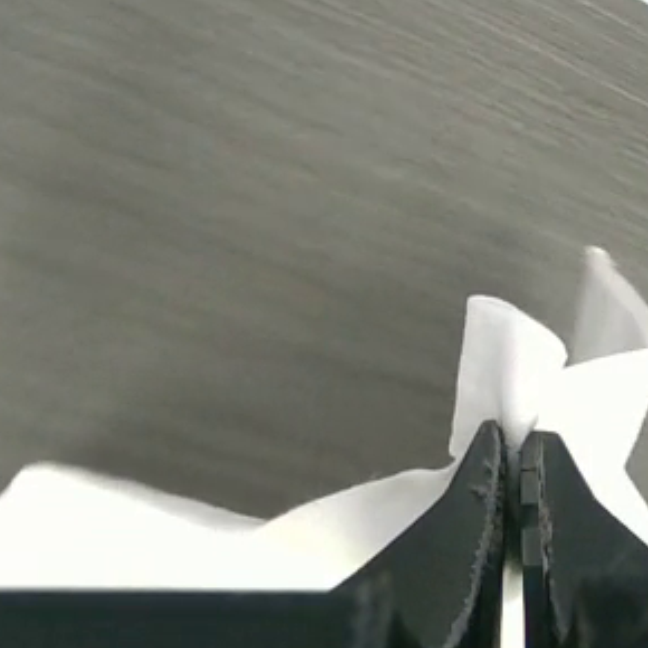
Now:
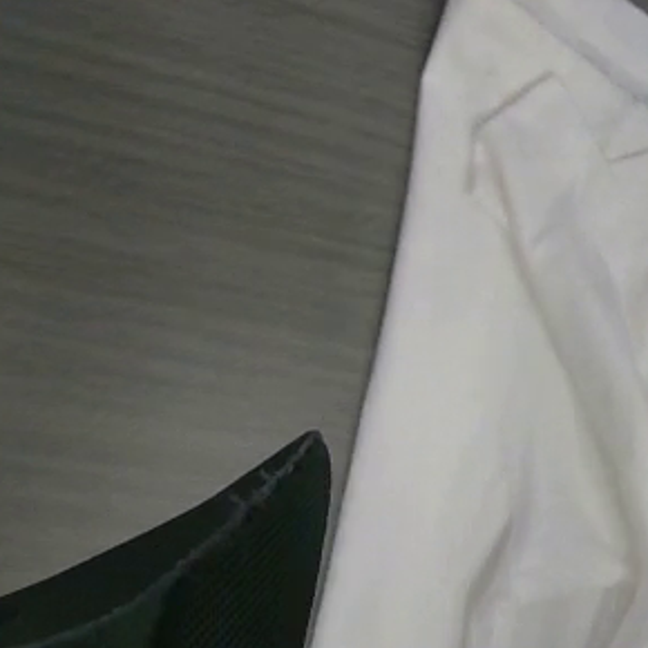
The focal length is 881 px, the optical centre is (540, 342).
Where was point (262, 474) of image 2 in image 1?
on the gripper
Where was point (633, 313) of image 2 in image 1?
out of view
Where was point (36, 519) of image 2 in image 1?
out of view
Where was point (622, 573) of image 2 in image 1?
out of view
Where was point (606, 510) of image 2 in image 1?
out of view
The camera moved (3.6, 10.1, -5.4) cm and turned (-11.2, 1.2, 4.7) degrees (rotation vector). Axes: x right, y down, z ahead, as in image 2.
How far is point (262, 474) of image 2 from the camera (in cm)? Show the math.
Match in image 1: it moves with the camera, so can't triangulate
Estimated depth ≈ 12.3 cm
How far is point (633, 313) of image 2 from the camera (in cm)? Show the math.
Match in image 1: out of view, so can't triangulate
Estimated depth ≈ 44.0 cm
